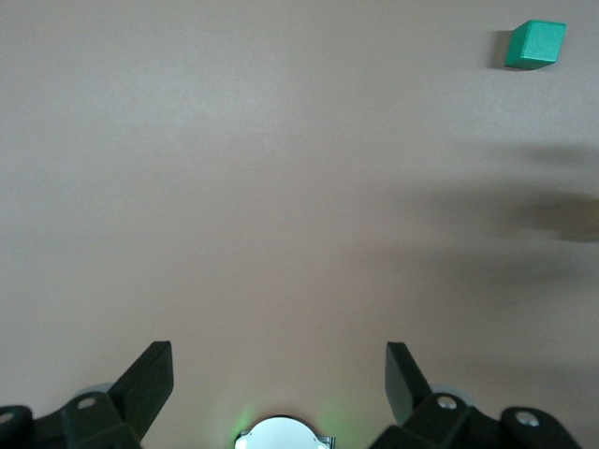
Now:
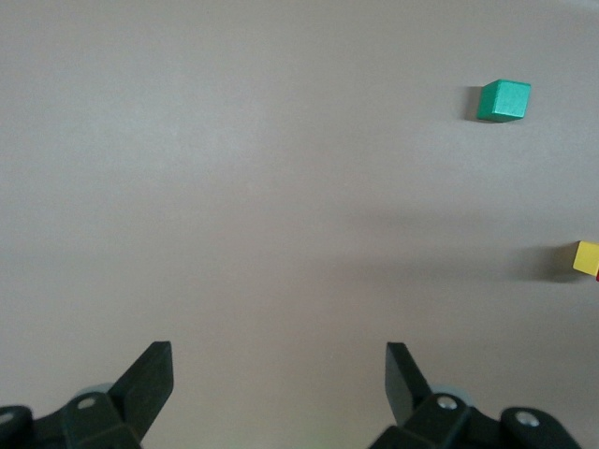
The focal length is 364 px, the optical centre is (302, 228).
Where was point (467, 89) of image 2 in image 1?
[495, 33]
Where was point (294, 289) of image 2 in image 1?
[312, 246]
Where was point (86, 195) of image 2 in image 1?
[111, 154]
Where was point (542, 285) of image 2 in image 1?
[569, 243]
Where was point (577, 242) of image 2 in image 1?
out of view
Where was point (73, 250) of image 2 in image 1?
[102, 208]
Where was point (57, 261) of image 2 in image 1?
[88, 219]
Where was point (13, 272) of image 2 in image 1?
[49, 230]
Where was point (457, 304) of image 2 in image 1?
[478, 262]
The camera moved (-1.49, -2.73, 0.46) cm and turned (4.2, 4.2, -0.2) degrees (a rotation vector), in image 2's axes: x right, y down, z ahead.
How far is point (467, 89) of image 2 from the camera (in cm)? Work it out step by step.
Same point in image 1: (495, 33)
Lens distortion: small
Without the rotation = (495, 33) rotated by (-4.2, -4.2, 0.2) degrees = (457, 73)
Shift in y = 73 - 89 = -16 px
Pixels from centre = 73 - 228 = -155 px
Depth = (focal length * move down - pixels from centre * move ahead) / shift = (364 * (-2.73) - (-155) * 0.46) / (-16) = (-993.72 - (-71.3)) / (-16) = -922.42 / (-16) = 57.7 cm
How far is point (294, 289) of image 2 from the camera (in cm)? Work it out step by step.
Same point in image 1: (312, 246)
Lens distortion: small
Without the rotation = (312, 246) rotated by (-4.2, -4.2, 0.2) degrees = (285, 273)
Shift in y = 273 - 289 = -16 px
Pixels from centre = 273 - 228 = 45 px
Depth = (focal length * move down - pixels from centre * move ahead) / shift = (364 * (-2.73) - 45 * 0.46) / (-16) = (-993.72 - 20.7) / (-16) = -1014.42 / (-16) = 63.4 cm
